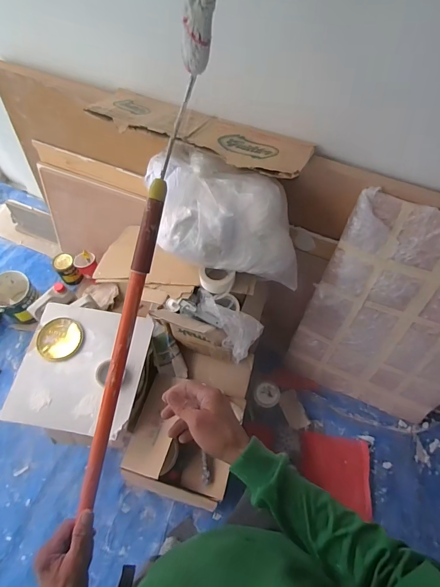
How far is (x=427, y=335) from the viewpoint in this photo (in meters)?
1.215

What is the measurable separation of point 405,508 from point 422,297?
33.16 inches

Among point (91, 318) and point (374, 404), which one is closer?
point (91, 318)

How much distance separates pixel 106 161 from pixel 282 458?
1.376 m

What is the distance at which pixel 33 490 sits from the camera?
4.508ft

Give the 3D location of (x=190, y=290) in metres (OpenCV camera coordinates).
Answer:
(-0.093, -0.009, 1.142)

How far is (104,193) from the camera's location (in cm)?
154.9

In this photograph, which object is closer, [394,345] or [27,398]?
[27,398]

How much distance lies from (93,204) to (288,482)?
147.2 centimetres

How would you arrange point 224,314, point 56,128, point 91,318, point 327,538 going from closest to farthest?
point 327,538
point 224,314
point 91,318
point 56,128

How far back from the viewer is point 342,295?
1237mm

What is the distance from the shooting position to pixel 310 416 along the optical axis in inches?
58.65

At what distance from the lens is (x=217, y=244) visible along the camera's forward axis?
1.002m

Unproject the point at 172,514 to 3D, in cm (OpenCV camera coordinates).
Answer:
(-17.8, 83.4, 134.7)

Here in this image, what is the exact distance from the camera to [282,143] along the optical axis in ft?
3.444

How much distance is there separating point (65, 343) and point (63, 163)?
0.746 m

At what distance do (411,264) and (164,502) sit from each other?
122.1cm

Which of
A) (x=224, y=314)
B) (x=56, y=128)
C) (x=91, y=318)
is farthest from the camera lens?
(x=56, y=128)

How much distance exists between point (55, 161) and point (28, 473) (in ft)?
4.090

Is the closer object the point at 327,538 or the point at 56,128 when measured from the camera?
the point at 327,538

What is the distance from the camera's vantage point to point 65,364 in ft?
3.998

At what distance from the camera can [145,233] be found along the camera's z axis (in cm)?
45.2

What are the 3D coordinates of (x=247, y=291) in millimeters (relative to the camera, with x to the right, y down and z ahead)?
(86, -7, 1136)
